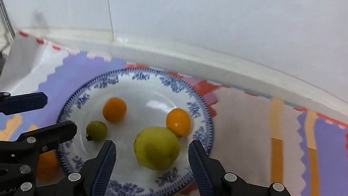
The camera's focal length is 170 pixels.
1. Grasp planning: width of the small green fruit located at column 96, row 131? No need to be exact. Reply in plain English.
My estimate is 3 centimeters.
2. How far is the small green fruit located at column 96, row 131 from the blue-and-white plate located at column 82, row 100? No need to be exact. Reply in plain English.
Just about 8 centimeters.
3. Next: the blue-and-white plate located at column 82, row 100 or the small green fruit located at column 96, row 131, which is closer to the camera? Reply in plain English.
The small green fruit is nearer.
